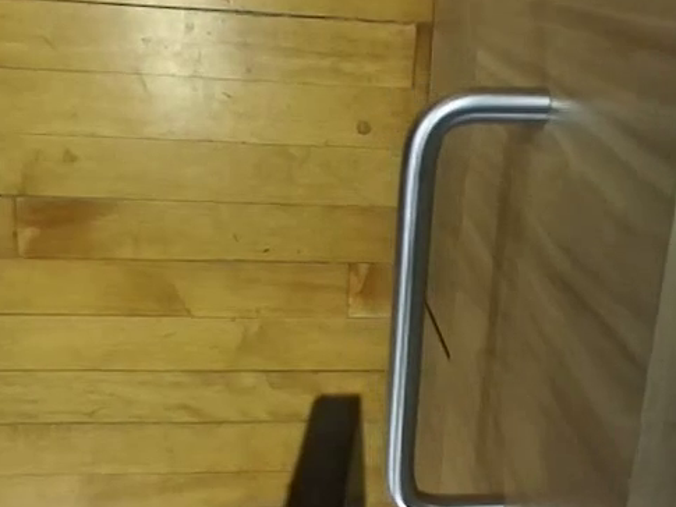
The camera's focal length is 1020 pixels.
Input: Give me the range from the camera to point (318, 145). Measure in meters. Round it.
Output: 0.97 m
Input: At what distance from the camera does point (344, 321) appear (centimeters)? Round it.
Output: 102 cm
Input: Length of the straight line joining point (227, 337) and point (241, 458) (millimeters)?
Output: 138 mm
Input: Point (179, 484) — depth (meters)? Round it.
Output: 1.06 m
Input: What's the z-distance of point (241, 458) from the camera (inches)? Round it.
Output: 42 in
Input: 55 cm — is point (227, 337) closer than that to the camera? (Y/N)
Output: N
